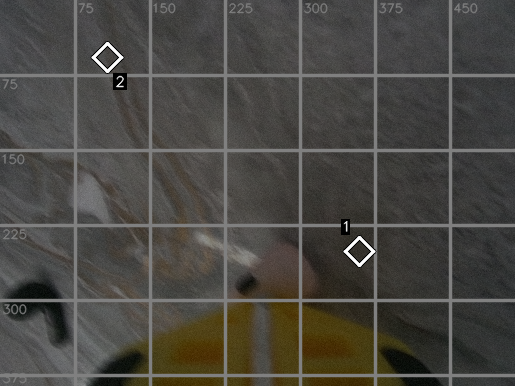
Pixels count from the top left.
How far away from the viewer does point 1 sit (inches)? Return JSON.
{"result_in": 3.3}
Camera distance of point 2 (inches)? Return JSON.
{"result_in": 4.0}
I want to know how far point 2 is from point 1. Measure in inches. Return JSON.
{"result_in": 3.8}
